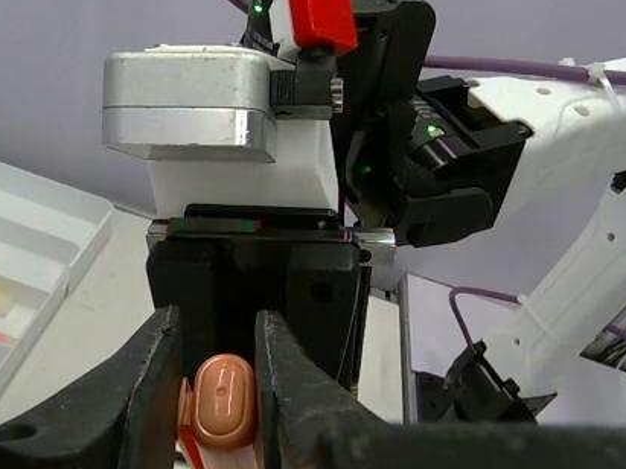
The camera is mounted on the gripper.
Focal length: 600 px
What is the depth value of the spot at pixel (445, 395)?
705 mm
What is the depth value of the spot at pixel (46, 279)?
628 mm
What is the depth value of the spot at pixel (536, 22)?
681 mm
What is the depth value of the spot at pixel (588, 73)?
341 mm
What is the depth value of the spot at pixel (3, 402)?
503 mm
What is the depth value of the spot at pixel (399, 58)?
244 mm
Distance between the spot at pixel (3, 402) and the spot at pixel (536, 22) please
665 mm
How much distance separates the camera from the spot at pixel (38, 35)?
719 mm
